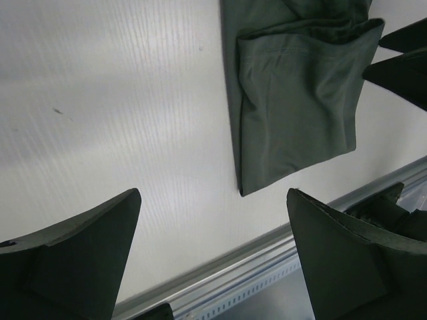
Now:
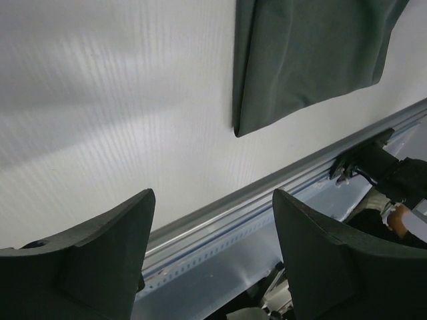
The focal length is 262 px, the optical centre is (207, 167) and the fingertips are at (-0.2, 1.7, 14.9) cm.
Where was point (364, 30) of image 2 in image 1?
[326, 118]
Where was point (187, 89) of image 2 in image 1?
[201, 165]
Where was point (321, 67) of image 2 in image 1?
[301, 143]
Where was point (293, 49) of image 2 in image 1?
[275, 135]
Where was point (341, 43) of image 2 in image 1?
[312, 127]
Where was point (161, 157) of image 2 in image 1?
[186, 212]
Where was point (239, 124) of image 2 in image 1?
[242, 186]
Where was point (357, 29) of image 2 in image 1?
[321, 117]
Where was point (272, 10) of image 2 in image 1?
[251, 117]
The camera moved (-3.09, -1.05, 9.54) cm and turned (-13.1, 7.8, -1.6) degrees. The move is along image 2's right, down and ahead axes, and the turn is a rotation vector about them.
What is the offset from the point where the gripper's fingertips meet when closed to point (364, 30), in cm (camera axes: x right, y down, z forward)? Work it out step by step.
Same point in image 1: (326, 118)
Lens distortion: small
Without the rotation = (326, 118) rotated by (13.1, -7.8, 1.6) degrees = (294, 59)
Disparity in x = 294 - 364 = -70 px
Pixels from centre = 294 - 207 = 87 px
Depth = (focal length * move right - pixels from centre * move ahead) / disparity = (262 * (-3.09) - 87 * 9.54) / (-70) = (-809.58 - 829.98) / (-70) = -1639.56 / (-70) = 23.4 cm
Right of the camera: about 14.6 cm
Down from the camera: about -12.7 cm
Offset = (right, down, depth) - fingertips = (14.6, -12.7, 23.4) - (-0.2, 1.7, 14.9) = (14.8, -14.4, 8.5) cm
Is that point where the fingertips would close? no
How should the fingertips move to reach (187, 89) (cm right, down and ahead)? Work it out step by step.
Same point in image 1: (201, 165)
Lens distortion: small
Without the rotation = (201, 165) rotated by (13.1, -7.8, 1.6) degrees = (165, 103)
Disparity in x = 165 - 187 = -22 px
Pixels from centre = 165 - 207 = -42 px
Depth = (focal length * move right - pixels from centre * move ahead) / disparity = (262 * (-3.09) - (-42) * 9.54) / (-22) = (-809.58 - (-400.68)) / (-22) = -408.9 / (-22) = 18.6 cm
Right of the camera = (x - centre x) * depth / focal length = (187 - 207) * 18.6 / 262 = -1.4 cm
Down from the camera = (y - centre y) * depth / focal length = (89 - 167) * 18.6 / 262 = -5.5 cm
Offset = (right, down, depth) - fingertips = (-1.4, -5.5, 18.6) - (-0.2, 1.7, 14.9) = (-1.2, -7.2, 3.7) cm
Is that point where the fingertips would close? no
